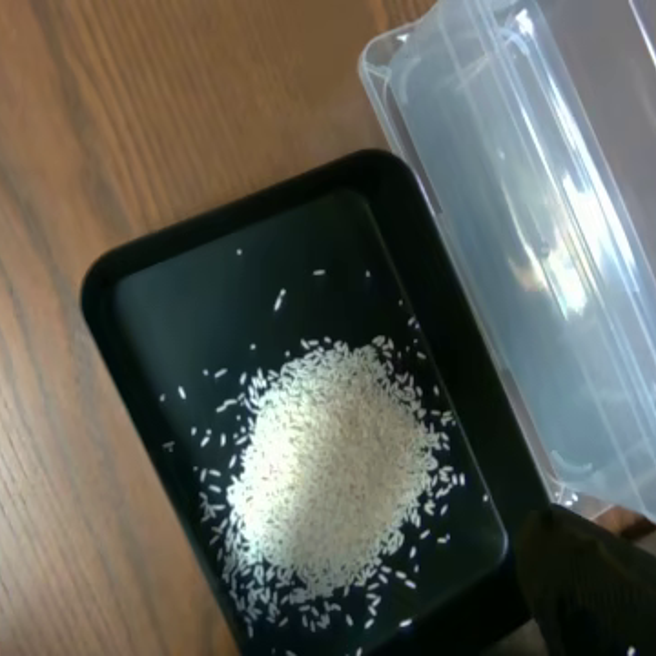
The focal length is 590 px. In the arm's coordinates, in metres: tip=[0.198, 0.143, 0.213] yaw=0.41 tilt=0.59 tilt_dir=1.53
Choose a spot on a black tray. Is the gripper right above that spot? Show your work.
Black tray: pixel (183, 288)
Going straight down, the gripper lands at: (130, 422)
Offset right in the image ≈ 0.027 m
Offset up in the image ≈ 0.069 m
Image right, in the arm's axes = (cos(yaw), sin(yaw)) = (cos(0.41), sin(0.41)) = (0.917, 0.399)
Image up, in the arm's axes = (-sin(yaw), cos(yaw)) = (-0.399, 0.917)
Move = offset right × image right + offset up × image up = 0.027 × (0.917, 0.399) + 0.069 × (-0.399, 0.917) = (-0.003, 0.074) m
New position = tip + move = (0.198, 0.143) + (-0.003, 0.074) = (0.195, 0.217) m
Distance to move = √((-0.003)² + 0.074²) = 0.074 m
Lined up (within 0.02 m)? 0.074 ≥ 0.02, so no
